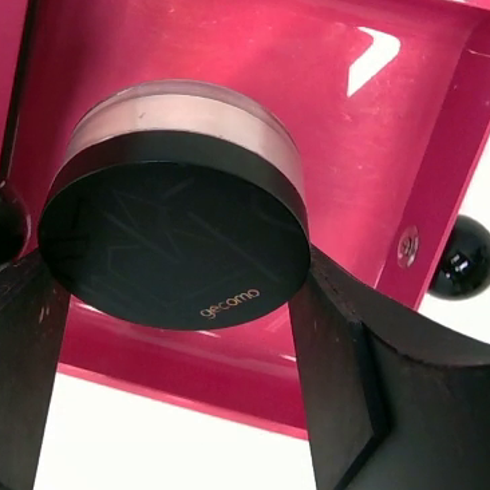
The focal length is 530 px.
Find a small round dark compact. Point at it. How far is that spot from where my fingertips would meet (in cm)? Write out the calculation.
Where the fingertips would meet: at (177, 252), depth ~ 14.9 cm
Small round dark compact: at (174, 220), depth ~ 11.4 cm
Ahead = object depth - fingertip depth = 11.4 - 14.9 = -3.5 cm
Right of the fingertips ~ 0.1 cm
Down from the fingertips ~ -1.1 cm
Distance = sqrt(ahead**2 + right**2 + down**2) = sqrt((-3.5)**2 + 0.1**2 + (-1.1)**2) = 3.7 cm
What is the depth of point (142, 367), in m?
0.221
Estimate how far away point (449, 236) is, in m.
0.166
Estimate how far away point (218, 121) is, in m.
0.115
